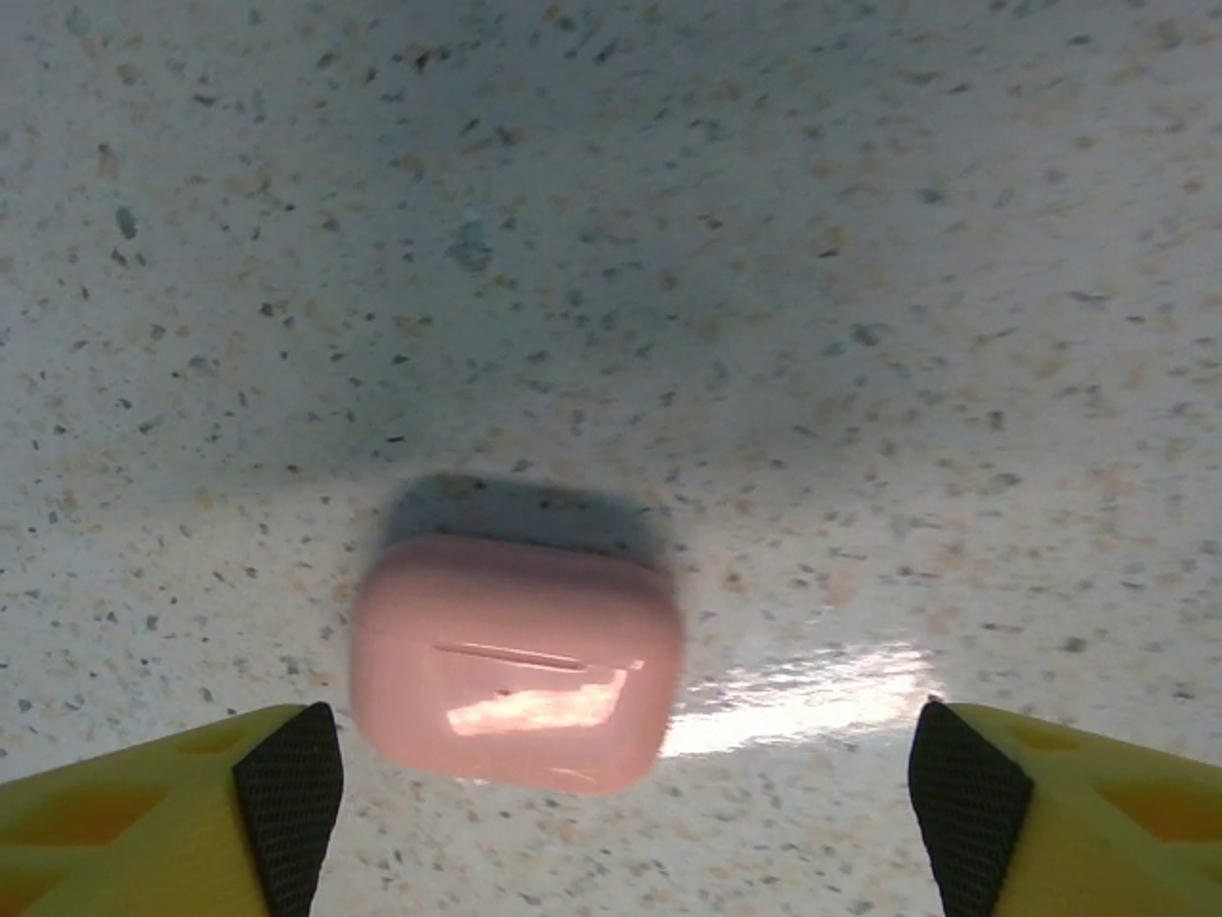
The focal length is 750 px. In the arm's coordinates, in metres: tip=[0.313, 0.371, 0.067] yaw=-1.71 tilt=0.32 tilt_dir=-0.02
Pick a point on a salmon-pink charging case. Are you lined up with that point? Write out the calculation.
Salmon-pink charging case: at (516, 663)
Going straight down, the gripper lands at: (632, 635)
Gap right in the picture: about -0.020 m
Gap up in the picture: about -0.005 m
Picture right, in the arm's axes = (cos(yaw), sin(yaw)) = (cos(-1.71), sin(-1.71)) = (-0.139, -0.990)
Picture up, in the arm's axes = (-sin(yaw), cos(yaw)) = (0.990, -0.139)
Move = gap right * picture right + gap up * picture up = -0.020 * (-0.139, -0.990) + (-0.005) * (0.990, -0.139) = (-0.002, 0.020) m
Target = tip + move = (0.313, 0.371) + (-0.002, 0.020) = (0.311, 0.391) m
Distance to move = sqrt((-0.002)^2 + 0.020^2) = 0.02010 m
Lined up (within 0.02 m)? 0.02010 >= 0.02, so no
